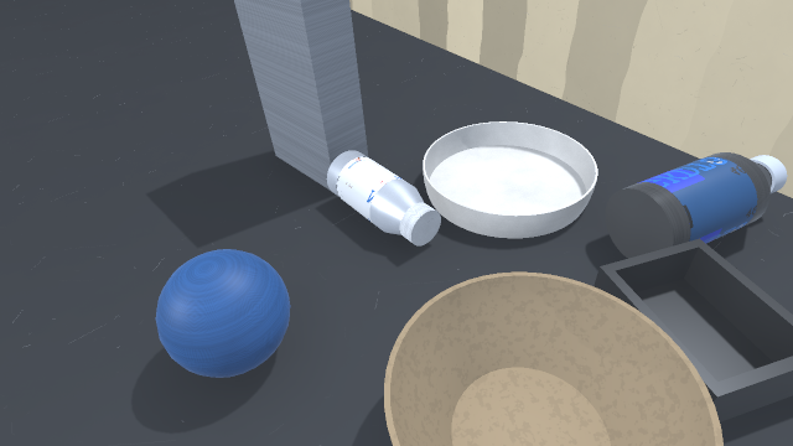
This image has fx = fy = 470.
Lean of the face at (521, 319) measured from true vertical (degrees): 32
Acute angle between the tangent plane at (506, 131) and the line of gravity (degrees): 5
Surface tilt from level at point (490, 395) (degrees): 0
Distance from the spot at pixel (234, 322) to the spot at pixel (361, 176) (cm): 16.5
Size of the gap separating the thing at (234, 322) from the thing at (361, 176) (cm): 9.2
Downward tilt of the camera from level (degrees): 40
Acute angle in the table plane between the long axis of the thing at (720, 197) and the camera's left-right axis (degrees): 25
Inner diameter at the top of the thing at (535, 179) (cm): 14.1
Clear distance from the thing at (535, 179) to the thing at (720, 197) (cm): 1.9
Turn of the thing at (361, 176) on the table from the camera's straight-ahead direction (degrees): 36
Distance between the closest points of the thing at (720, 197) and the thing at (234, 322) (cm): 23.3
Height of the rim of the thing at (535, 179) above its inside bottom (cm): 2.3
